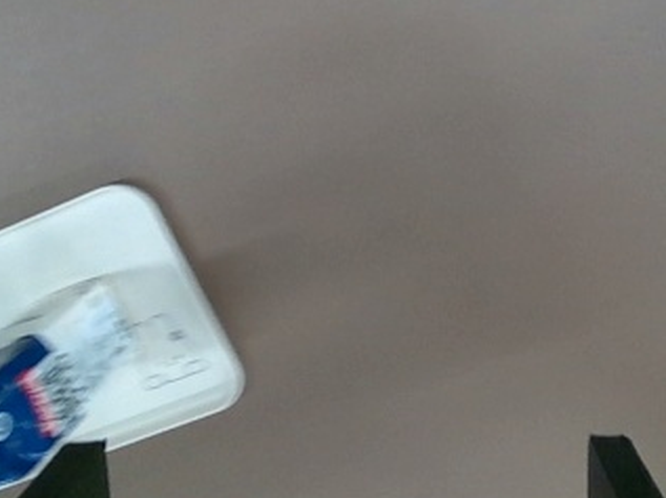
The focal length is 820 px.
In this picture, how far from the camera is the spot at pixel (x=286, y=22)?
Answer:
0.611 m
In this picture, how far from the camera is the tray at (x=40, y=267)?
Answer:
0.716 m
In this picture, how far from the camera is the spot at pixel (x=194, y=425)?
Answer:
0.763 m
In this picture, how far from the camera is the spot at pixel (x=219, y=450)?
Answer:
0.770 m
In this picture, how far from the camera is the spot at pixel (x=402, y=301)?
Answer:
0.689 m
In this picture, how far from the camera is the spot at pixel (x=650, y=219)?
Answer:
0.633 m
